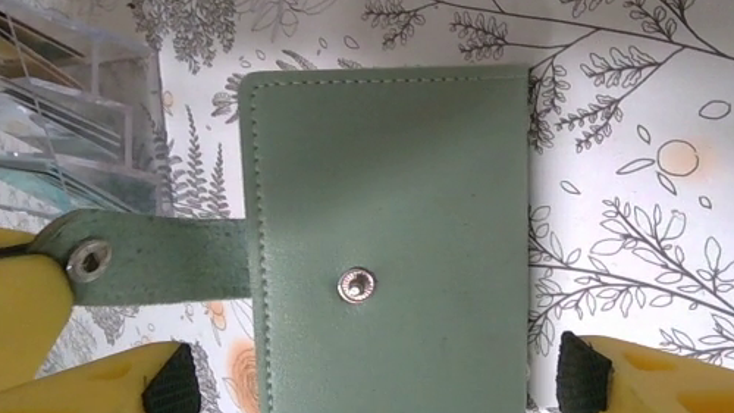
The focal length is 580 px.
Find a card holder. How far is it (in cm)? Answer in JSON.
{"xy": [389, 265], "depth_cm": 14.4}
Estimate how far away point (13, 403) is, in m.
0.070
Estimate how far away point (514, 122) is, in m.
0.150
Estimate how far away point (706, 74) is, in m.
0.130
